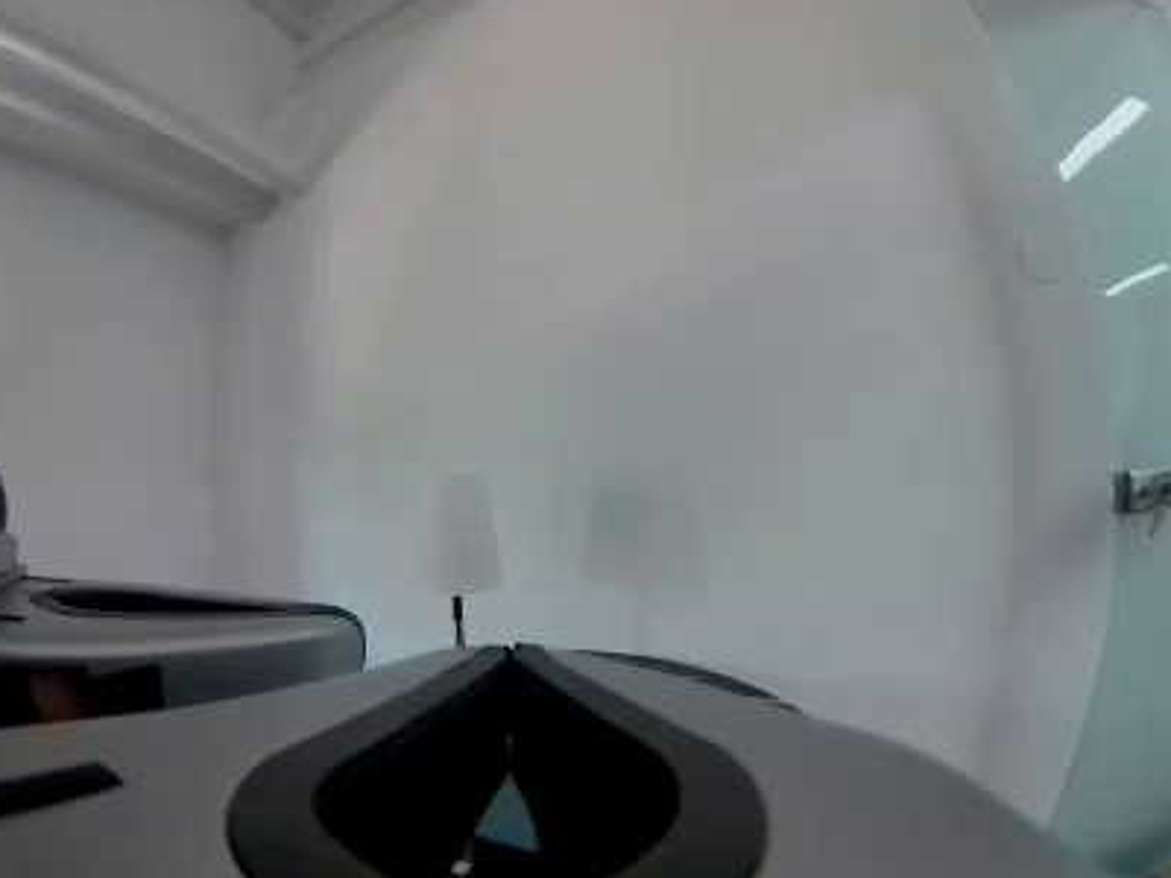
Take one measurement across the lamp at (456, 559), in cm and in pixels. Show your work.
Physical size ≈ 10.6 cm
Edge pixels: (429, 564), (498, 554)
Apparent size = √((498 - 429)² + (564 - 554)²) = 70 px
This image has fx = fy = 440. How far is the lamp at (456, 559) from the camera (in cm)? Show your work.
Distance from the camera = focal length × physical size / apparent size = 440 × 10.6 / 70 = 66.6 cm
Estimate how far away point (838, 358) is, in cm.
69.9
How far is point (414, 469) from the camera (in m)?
1.037
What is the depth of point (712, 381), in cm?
78.8
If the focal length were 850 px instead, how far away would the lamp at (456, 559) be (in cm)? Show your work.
Distance from the camera = focal length × physical size / apparent size = 850 × 10.6 / 70 = 128.7 cm
